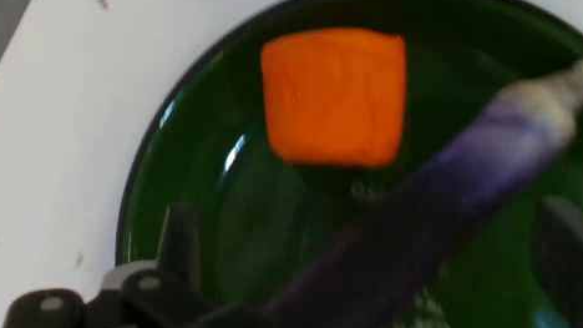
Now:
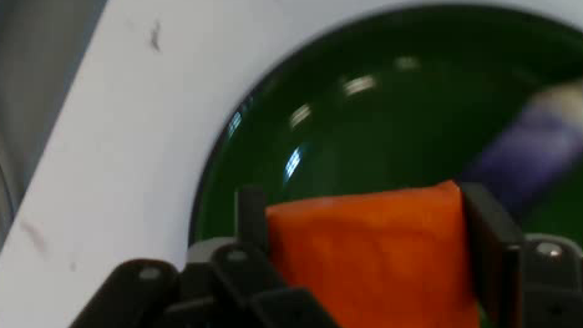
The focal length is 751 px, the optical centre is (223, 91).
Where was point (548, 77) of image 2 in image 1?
[520, 70]
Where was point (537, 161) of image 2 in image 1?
[499, 162]
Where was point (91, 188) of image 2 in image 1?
[20, 158]
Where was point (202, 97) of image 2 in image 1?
[147, 67]
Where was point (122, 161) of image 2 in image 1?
[56, 130]
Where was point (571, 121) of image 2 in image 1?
[539, 120]
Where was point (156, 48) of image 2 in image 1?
[105, 7]
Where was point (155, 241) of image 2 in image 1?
[84, 220]
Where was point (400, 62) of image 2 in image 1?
hidden
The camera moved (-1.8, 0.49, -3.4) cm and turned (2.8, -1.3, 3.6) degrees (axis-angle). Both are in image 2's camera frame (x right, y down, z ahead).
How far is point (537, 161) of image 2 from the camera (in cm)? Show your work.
Match in image 1: (499, 162)
Lens distortion: small
Without the rotation = (499, 162) rotated by (-2.8, 1.3, -3.6) degrees = (525, 182)
Shift in y = 182 - 161 = 21 px
Pixels from centre = 182 - 91 = 91 px
Depth = (focal length × move down - pixels from centre × move ahead) / shift = (751 × 0.49 - 91 × (-3.4)) / 21 = (367.99 - (-309.4)) / 21 = 677.39 / 21 = 32.3 cm
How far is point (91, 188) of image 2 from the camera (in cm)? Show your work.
Match in image 1: (20, 158)
Lens distortion: small
Without the rotation = (20, 158) rotated by (-2.8, 1.3, -3.6) degrees = (43, 207)
Shift in x = 43 - 91 = -48 px
Pixels from centre = 43 - 223 = -180 px
Depth = (focal length × move right - pixels from centre × move ahead) / shift = (751 × (-1.8) - (-180) × (-3.4)) / (-48) = (-1351.8 - 612) / (-48) = -1963.8 / (-48) = 40.9 cm
